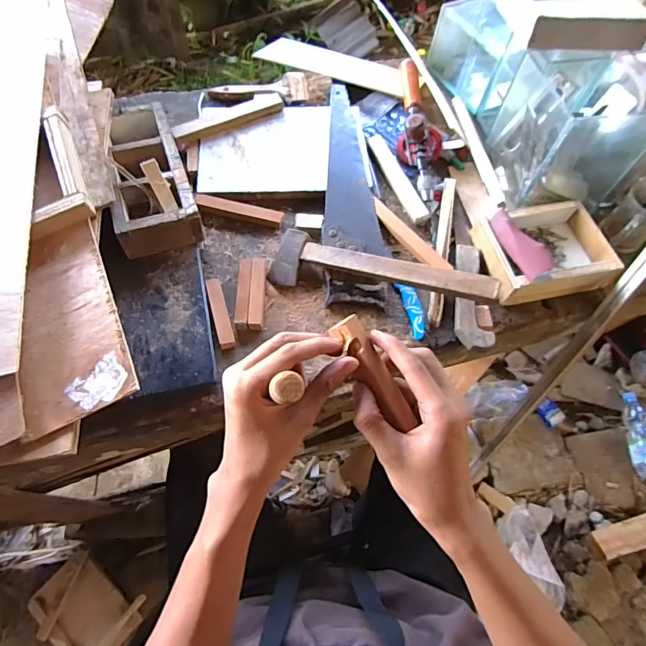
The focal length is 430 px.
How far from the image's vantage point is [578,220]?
0.651m

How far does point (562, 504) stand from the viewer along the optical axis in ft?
4.042

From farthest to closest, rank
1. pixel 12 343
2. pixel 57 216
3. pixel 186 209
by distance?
pixel 186 209, pixel 57 216, pixel 12 343

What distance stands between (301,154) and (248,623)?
0.667 metres

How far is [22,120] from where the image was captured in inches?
21.78

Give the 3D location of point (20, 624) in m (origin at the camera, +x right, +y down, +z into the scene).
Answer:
(-0.658, 0.647, 0.993)

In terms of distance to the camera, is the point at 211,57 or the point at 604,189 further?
the point at 211,57

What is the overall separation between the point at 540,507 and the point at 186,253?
1.163m

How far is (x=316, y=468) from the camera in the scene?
1.247 metres

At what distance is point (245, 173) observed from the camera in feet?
2.241

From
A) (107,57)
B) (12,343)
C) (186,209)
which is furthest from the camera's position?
(107,57)

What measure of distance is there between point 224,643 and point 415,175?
2.178 ft

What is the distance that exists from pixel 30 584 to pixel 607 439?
1573 millimetres

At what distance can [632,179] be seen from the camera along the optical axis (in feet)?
2.174

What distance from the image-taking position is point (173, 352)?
0.548 m

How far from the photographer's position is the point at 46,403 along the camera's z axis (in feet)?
1.504

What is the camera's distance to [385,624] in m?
0.504

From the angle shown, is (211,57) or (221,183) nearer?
(221,183)

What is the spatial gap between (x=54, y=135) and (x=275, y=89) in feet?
1.296

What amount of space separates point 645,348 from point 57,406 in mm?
1586

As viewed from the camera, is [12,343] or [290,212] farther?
[290,212]

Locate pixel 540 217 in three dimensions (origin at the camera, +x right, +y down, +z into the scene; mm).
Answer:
(335, -167, 652)

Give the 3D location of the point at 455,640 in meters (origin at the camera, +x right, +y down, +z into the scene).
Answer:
(0.150, 0.355, 0.524)
